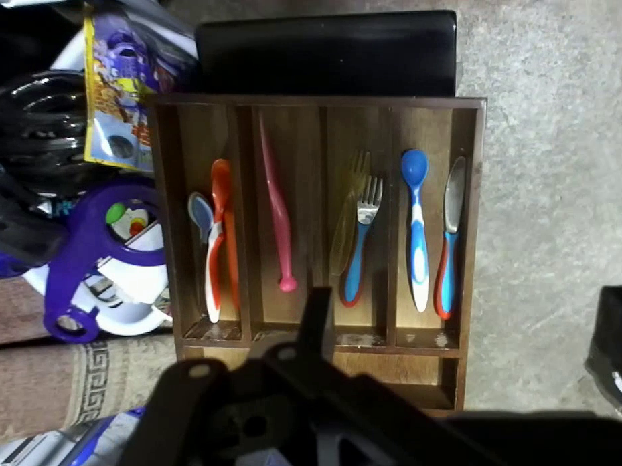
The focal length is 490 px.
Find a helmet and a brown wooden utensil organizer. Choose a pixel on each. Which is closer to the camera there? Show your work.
Helmet: at (19, 134), depth ≈ 78.1 cm
Brown wooden utensil organizer: at (403, 346), depth ≈ 48.7 cm
Comparison: 48.7 < 78.1
Closer: brown wooden utensil organizer
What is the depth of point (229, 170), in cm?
46.1
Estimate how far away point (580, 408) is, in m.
1.315
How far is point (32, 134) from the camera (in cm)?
78.6
